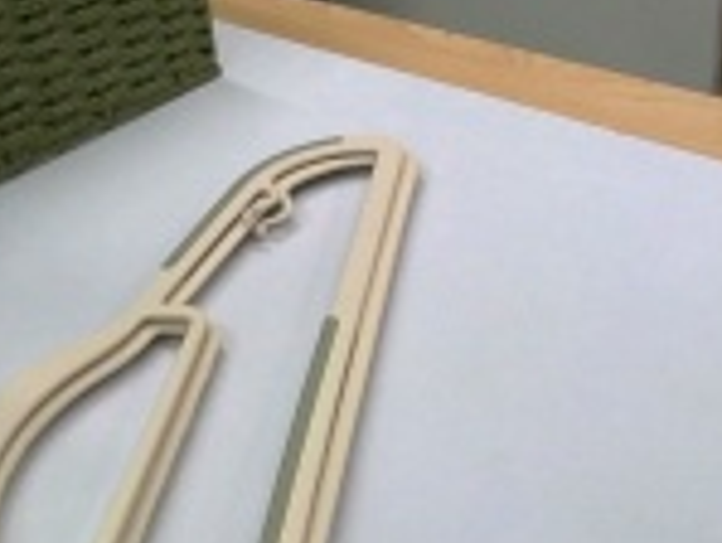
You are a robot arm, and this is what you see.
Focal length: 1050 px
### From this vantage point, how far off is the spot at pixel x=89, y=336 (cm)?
39.8 centimetres

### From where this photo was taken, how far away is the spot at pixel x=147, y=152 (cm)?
52.7 centimetres

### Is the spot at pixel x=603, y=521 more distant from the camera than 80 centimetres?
nope

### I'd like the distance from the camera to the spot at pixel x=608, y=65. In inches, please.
65.6 inches

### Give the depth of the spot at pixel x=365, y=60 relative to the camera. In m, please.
0.630 metres

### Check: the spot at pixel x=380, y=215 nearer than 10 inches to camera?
nope

